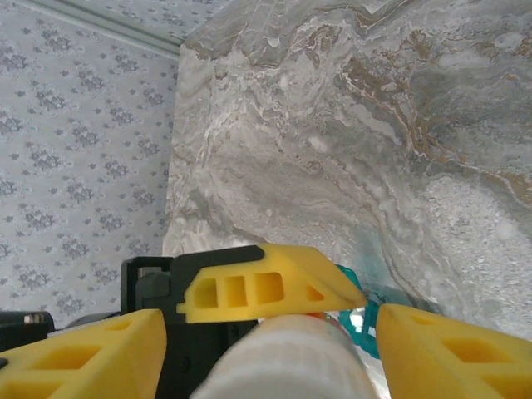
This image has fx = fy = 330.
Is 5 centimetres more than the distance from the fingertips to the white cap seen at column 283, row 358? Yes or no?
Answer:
yes
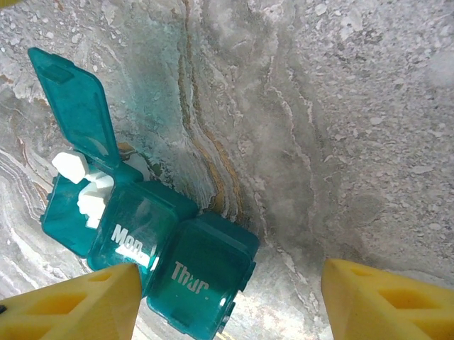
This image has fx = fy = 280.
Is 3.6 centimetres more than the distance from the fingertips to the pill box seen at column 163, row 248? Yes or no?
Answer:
yes
